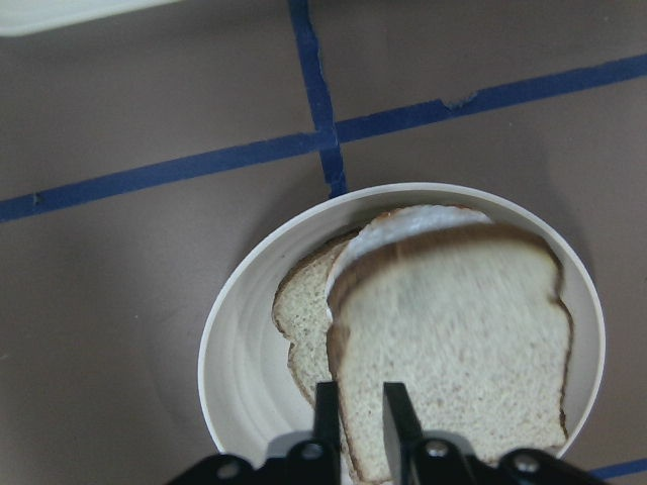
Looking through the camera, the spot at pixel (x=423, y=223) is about 209 mm away.
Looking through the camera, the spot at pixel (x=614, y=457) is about 285 mm away.
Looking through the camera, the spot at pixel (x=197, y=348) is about 250 mm away.
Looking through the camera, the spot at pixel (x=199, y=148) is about 217 mm away.
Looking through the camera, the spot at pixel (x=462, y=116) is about 217 mm away.
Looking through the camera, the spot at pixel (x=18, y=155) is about 215 mm away.
